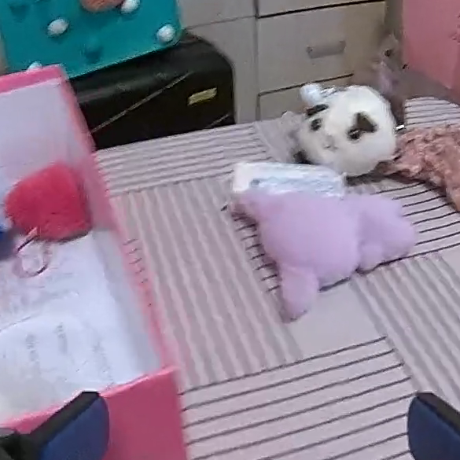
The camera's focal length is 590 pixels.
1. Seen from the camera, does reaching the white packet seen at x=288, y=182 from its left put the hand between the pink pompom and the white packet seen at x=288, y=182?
yes
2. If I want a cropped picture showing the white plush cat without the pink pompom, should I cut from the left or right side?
left
